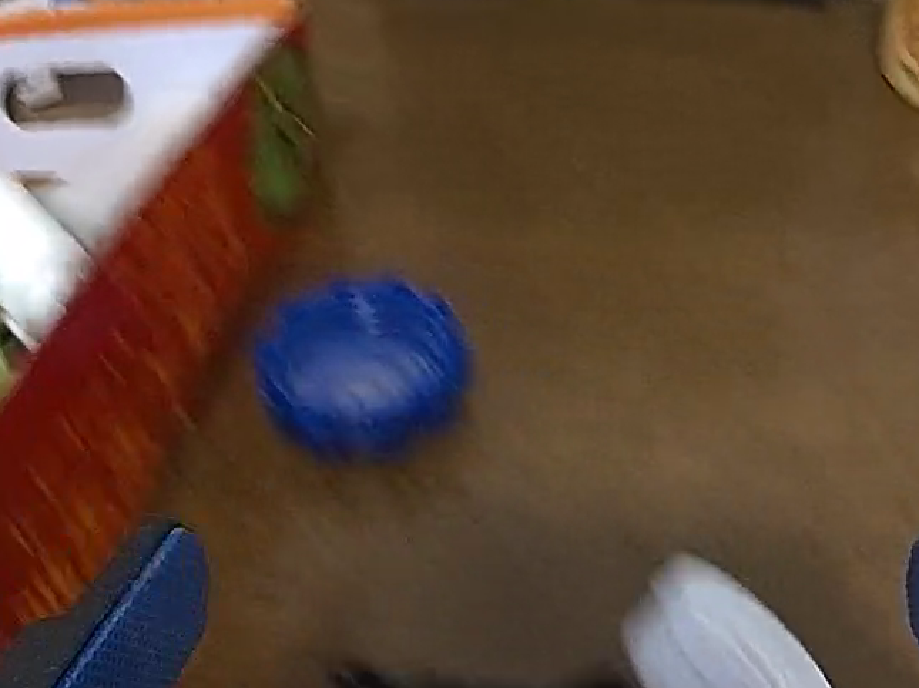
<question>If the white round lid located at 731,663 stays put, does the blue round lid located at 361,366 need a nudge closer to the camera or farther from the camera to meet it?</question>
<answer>closer</answer>
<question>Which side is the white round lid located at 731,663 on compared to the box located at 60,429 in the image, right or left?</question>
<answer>right</answer>
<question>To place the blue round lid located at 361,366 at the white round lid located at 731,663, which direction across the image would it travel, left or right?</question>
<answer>right</answer>
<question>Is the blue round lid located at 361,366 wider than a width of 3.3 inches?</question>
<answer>nope</answer>
